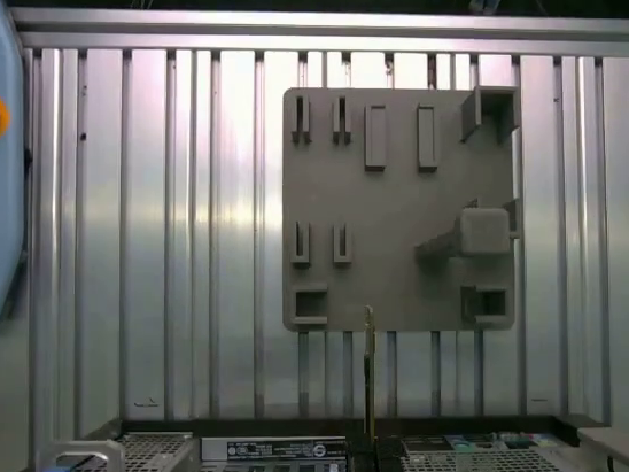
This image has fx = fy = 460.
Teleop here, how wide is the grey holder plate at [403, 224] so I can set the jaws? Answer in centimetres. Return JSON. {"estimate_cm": 19.9}
